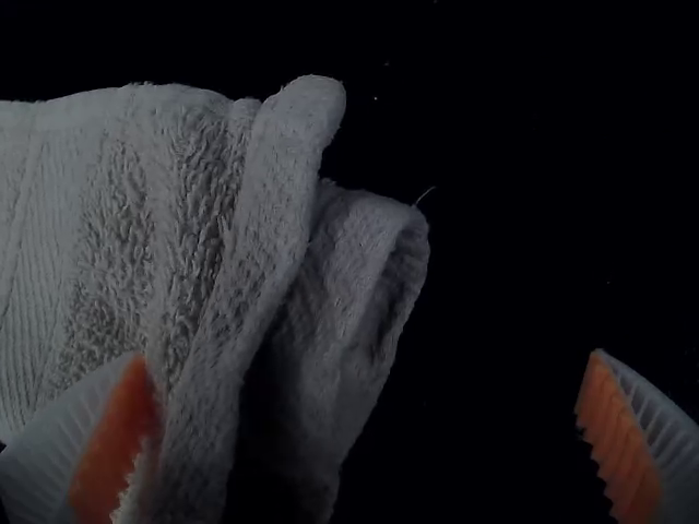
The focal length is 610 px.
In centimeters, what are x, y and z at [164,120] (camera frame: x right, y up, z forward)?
(-3.7, 3.0, 10.8)

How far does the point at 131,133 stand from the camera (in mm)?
113

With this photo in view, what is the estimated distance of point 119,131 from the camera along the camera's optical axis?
114 millimetres

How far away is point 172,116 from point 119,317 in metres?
0.041

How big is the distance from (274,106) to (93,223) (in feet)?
0.156

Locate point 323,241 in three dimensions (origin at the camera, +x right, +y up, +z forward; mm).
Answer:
(-6, 5, 103)

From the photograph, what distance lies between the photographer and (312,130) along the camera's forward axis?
0.099 m

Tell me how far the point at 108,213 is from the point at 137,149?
1.5 centimetres

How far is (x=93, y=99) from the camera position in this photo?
11.8 cm

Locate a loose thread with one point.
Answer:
(424,194)

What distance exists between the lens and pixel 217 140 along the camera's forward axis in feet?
0.346

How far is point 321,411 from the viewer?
0.102 metres

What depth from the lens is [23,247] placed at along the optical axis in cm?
12.5

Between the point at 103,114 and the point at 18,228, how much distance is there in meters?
0.038

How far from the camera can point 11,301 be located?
0.409 ft
